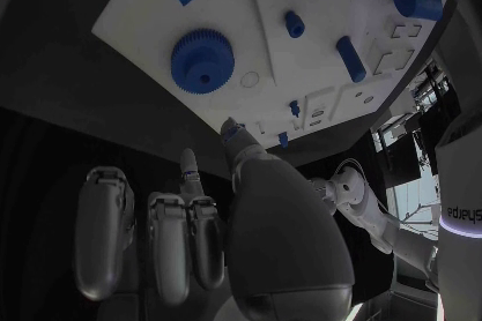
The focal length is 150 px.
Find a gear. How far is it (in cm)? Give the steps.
Position in the image: (202, 59)
Edges: (202, 29), (202, 94)
Apparent size = 94 - 29 = 65 px
Real size ≈ 5.0 cm
Distance = focal length × real size / apparent size = 150 × 5.0 / 65 = 11.5 cm
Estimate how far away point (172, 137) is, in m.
0.264
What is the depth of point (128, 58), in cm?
10.9
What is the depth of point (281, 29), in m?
0.100
